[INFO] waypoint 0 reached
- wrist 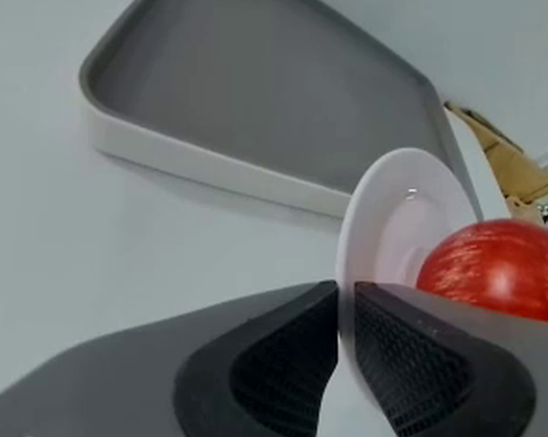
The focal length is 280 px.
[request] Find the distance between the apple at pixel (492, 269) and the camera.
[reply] about 10.6cm
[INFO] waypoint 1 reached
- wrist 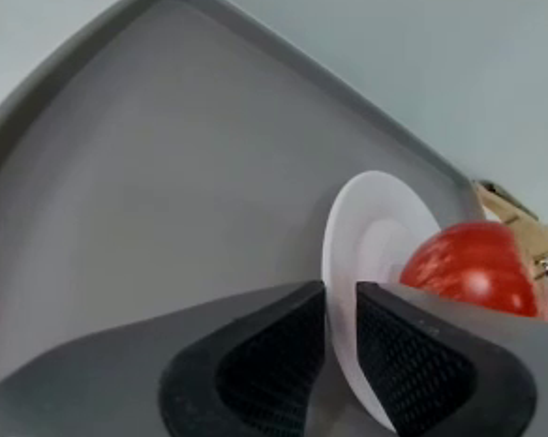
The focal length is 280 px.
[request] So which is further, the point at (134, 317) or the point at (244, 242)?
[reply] the point at (244, 242)
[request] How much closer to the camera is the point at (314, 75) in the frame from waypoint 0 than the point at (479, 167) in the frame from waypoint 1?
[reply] 32.5cm
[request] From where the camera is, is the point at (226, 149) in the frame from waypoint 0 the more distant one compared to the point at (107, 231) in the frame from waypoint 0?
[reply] yes
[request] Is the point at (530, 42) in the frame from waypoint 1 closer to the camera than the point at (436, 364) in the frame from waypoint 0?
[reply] no
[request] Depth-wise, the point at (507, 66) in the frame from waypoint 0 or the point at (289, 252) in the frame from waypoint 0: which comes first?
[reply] the point at (289, 252) in the frame from waypoint 0
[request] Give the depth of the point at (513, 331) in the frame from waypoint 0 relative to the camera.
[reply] about 6.0cm
